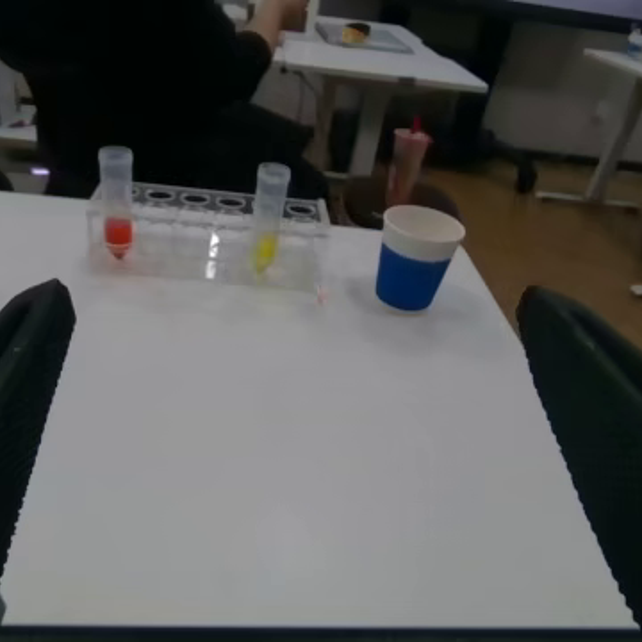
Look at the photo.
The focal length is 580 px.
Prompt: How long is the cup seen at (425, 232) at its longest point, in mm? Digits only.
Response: 106

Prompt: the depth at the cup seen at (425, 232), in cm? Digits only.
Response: 57.9

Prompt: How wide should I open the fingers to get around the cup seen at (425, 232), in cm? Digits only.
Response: 6.3

